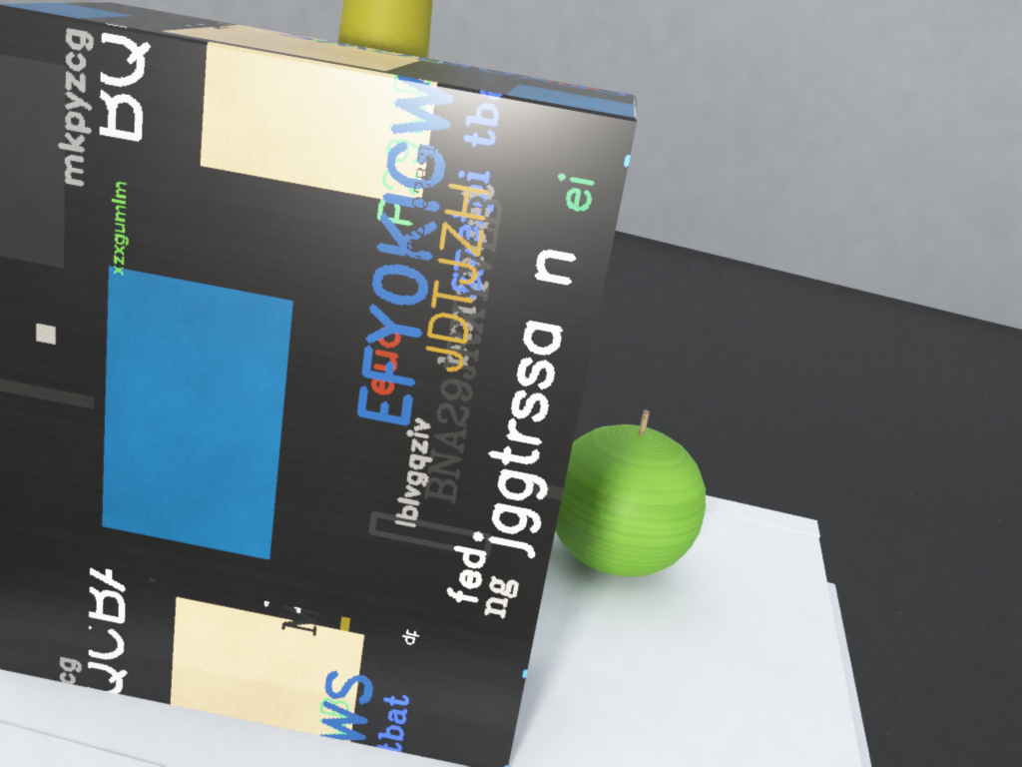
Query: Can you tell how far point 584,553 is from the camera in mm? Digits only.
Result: 417
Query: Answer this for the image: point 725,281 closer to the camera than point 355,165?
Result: no
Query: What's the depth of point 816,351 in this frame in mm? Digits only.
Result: 2895
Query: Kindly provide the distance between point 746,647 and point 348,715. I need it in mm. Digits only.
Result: 162
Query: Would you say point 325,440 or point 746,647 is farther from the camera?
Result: point 746,647
